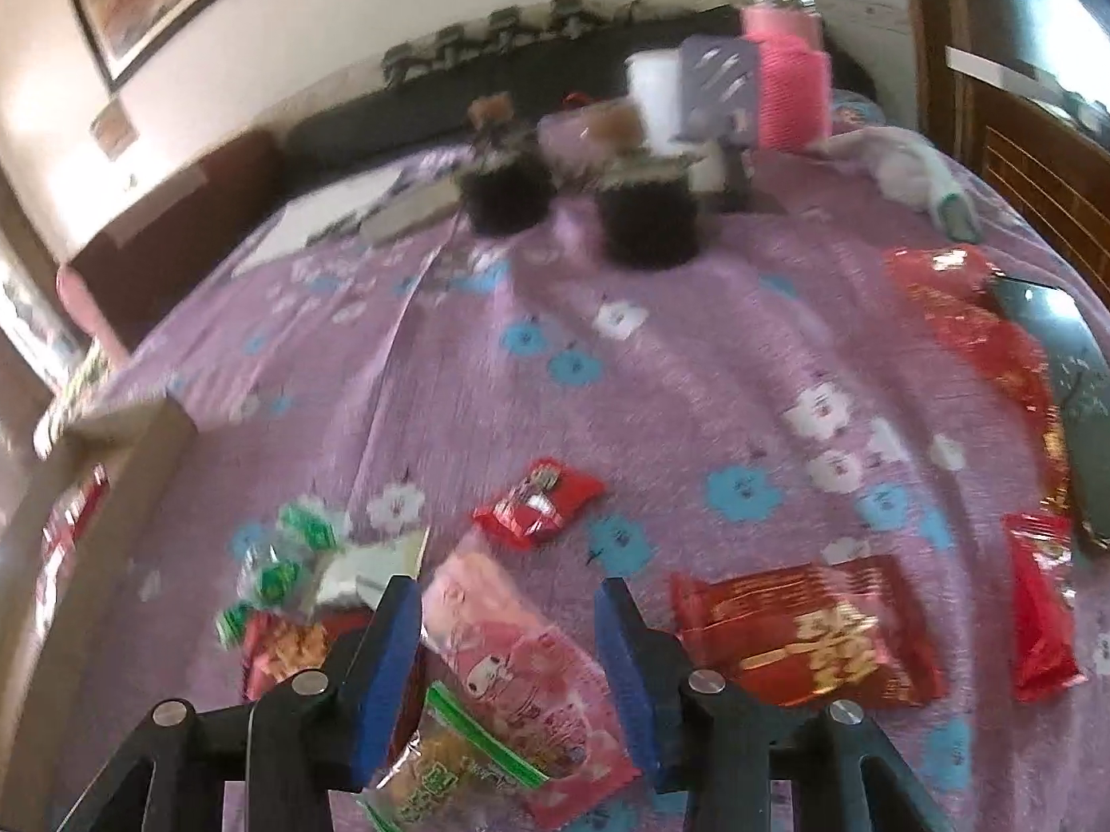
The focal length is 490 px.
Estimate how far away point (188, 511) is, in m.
0.24
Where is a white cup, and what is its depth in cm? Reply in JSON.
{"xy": [656, 96], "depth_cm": 25.6}
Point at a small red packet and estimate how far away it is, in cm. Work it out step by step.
Position in the image: (538, 504)
Endpoints: (493, 542), (578, 470)
Apparent span = √((578 − 493)² + (542 − 470)²) = 111 px
Actual span ≈ 3.9 cm
Depth = focal length × actual span ÷ apparent span = 490 × 3.9 ÷ 111 = 17.2 cm
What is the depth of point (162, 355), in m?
0.40
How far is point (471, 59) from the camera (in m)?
1.08
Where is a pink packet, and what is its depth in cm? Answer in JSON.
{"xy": [531, 679], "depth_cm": 12.2}
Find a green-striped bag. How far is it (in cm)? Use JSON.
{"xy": [448, 782], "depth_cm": 11.2}
